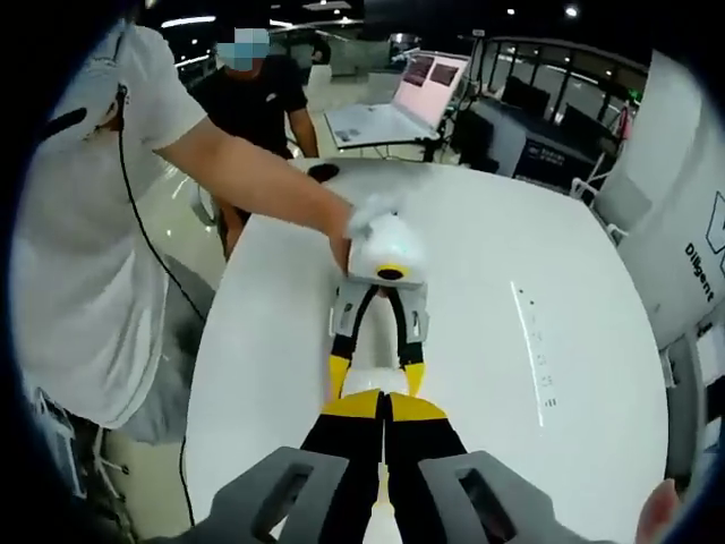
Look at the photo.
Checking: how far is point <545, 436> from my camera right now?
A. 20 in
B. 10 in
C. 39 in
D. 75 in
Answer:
B.
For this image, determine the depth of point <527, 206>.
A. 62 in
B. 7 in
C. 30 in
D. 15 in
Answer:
C.
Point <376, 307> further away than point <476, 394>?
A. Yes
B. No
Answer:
A.
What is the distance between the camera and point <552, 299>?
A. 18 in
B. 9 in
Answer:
A.
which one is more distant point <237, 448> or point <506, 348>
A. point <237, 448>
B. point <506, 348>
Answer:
B.
